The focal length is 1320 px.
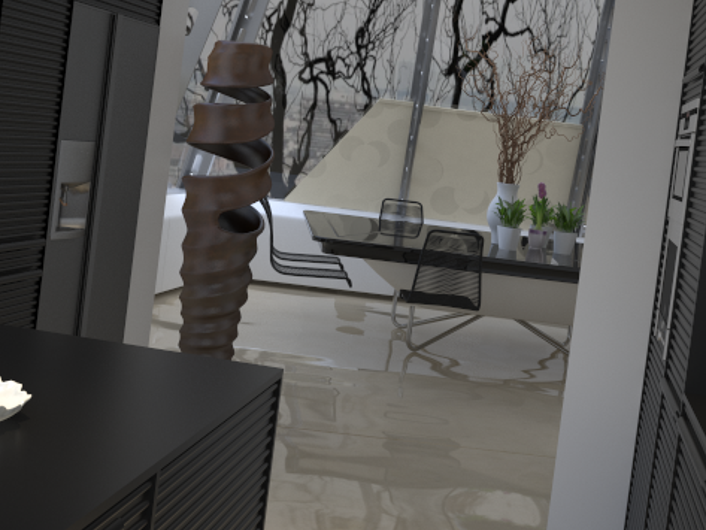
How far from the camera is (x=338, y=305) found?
1089 centimetres

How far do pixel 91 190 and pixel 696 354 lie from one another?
296 cm

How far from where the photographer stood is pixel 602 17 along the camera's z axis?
11.4m

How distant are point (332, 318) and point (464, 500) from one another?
4714 millimetres

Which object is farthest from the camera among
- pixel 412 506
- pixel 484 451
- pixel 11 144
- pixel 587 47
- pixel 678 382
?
pixel 587 47

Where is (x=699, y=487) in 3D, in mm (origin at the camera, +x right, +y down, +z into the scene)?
(768, 491, 3002)

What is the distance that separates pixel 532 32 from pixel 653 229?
6.88 meters

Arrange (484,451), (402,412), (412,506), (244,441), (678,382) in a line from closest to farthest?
(244,441) < (678,382) < (412,506) < (484,451) < (402,412)

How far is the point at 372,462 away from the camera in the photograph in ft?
19.2

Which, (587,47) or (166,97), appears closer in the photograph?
(166,97)

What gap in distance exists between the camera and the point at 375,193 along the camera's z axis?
11919mm

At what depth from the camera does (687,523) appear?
3159 mm

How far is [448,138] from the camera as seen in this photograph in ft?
38.5

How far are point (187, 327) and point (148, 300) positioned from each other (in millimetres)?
603

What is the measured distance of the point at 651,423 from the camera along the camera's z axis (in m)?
4.48

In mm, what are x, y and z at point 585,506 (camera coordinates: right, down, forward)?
(857, 887, 4974)

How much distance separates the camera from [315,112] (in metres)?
11.7

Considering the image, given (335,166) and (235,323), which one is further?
(335,166)

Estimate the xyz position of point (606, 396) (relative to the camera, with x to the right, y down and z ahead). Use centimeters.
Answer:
(93, 48, 493)

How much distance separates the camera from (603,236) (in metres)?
4.88

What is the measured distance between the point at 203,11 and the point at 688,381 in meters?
6.90

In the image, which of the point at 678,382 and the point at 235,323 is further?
the point at 235,323

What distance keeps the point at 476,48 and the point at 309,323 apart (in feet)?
10.6
